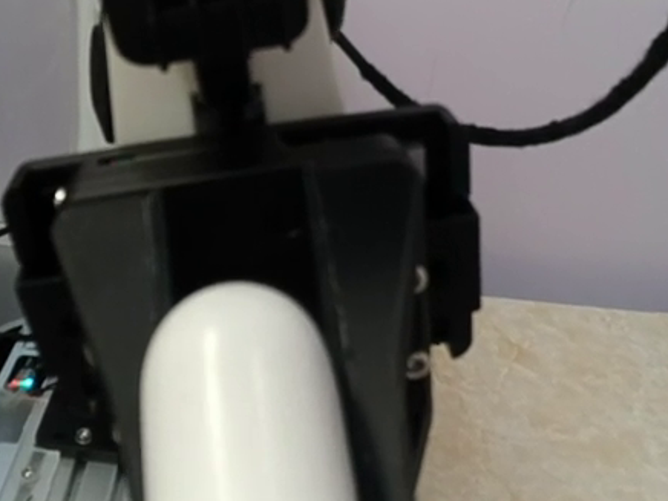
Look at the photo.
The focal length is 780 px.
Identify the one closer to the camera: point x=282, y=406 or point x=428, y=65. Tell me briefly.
Point x=282, y=406 is closer to the camera.
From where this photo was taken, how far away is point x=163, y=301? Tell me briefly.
126 mm.
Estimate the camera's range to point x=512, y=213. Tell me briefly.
Close to 806 mm.
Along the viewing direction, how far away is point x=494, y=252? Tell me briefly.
It's 830 mm away.
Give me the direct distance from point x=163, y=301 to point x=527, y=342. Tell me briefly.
The distance is about 643 mm.
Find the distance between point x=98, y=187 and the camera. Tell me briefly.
146 mm or so.
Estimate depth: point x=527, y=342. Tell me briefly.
Around 727 mm.
